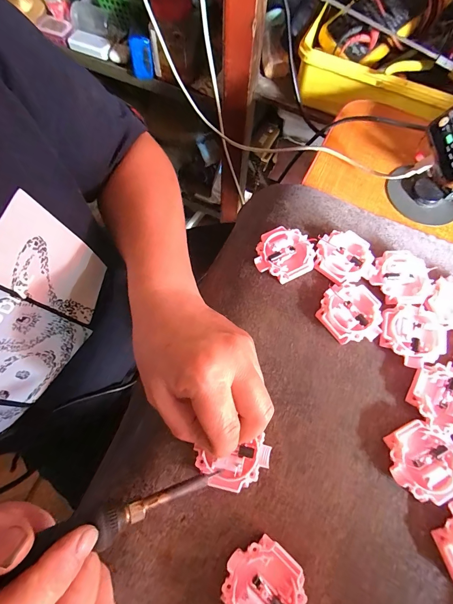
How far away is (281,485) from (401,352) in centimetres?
14.5

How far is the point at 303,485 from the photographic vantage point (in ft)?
0.753

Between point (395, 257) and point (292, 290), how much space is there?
0.334 ft

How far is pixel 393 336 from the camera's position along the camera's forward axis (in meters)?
0.260

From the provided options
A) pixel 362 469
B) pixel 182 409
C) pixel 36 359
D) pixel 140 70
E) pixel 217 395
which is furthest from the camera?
pixel 140 70

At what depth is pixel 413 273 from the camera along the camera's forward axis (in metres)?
0.285

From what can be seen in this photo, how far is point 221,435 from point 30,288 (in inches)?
7.06

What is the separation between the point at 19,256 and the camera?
0.219 meters

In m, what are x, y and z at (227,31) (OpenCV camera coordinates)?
(0.001, -0.360, 0.404)

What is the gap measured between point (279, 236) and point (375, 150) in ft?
0.634

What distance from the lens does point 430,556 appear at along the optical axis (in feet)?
0.712

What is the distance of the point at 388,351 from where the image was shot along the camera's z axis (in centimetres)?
26.6

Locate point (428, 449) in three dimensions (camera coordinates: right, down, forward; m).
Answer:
(0.152, 0.111, 0.230)

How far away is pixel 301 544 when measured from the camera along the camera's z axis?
8.51 inches

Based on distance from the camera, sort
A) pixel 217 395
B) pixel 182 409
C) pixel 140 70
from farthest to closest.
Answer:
pixel 140 70
pixel 182 409
pixel 217 395

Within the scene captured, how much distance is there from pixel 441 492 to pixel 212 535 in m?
0.167

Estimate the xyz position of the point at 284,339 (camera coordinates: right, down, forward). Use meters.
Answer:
(0.051, 0.033, 0.268)

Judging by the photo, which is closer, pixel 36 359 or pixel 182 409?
pixel 182 409

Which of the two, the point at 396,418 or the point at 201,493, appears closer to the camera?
the point at 201,493

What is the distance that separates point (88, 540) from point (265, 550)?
4.64 inches

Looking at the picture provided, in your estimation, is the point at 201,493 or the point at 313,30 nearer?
the point at 201,493

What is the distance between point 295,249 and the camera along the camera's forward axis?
28.7 centimetres

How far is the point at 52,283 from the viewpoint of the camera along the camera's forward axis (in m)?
0.251
